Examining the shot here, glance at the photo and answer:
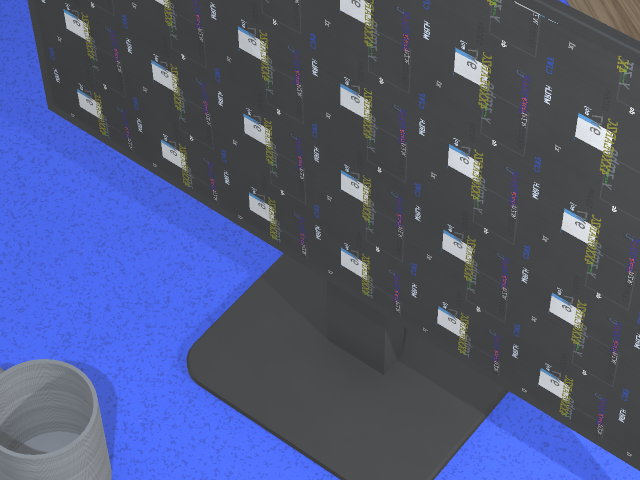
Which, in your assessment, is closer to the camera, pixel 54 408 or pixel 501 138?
pixel 501 138

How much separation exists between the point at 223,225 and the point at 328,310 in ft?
0.53

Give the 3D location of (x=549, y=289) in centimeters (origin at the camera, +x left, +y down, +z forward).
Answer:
(-14.7, 3.2, 116.9)

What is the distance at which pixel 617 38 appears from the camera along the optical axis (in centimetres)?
97.7

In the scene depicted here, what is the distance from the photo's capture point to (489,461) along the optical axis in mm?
1370

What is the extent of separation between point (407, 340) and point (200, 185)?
206 mm

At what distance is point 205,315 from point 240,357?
57 mm

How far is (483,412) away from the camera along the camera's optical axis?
138.5cm

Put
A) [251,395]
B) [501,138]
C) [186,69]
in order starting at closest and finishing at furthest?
[501,138]
[186,69]
[251,395]

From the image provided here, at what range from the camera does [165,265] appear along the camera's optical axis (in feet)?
4.88

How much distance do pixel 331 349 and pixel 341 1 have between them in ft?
1.27

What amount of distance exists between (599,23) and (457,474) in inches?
18.93

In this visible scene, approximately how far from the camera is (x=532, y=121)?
106.7 cm

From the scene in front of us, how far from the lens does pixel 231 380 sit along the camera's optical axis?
55.36 inches

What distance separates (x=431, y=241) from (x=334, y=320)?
20.0cm

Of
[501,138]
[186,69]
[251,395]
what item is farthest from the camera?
[251,395]

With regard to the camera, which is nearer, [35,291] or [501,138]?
[501,138]

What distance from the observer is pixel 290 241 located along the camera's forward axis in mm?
1344

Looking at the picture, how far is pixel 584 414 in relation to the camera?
1.24 m

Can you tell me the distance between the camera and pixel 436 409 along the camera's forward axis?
1.39 m

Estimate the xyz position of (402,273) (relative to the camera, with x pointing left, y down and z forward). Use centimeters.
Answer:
(-5.8, 2.3, 127.2)

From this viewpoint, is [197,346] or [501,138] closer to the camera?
[501,138]

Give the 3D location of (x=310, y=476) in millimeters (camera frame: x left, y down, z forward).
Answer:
(7, 177, 1364)
